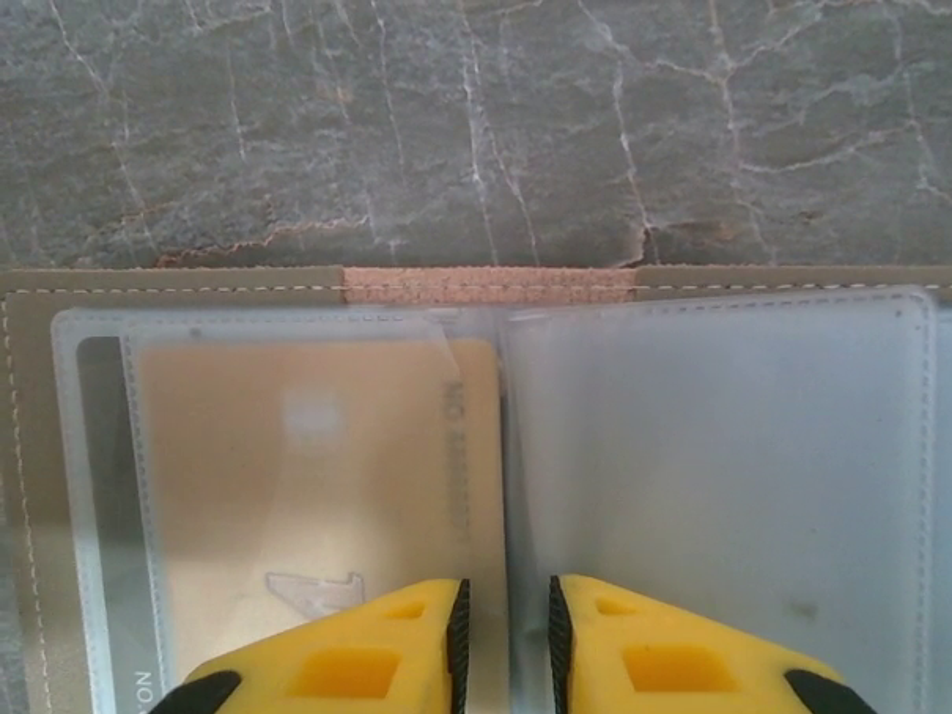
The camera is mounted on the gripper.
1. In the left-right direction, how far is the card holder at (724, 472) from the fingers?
Right 28 mm
